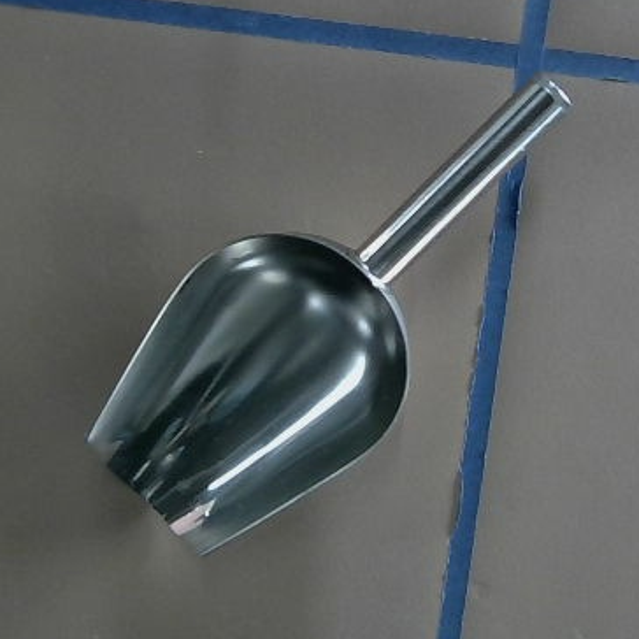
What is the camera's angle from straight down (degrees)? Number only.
9
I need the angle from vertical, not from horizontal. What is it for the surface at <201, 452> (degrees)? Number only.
77
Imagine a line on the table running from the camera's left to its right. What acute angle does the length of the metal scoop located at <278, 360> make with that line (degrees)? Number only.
43
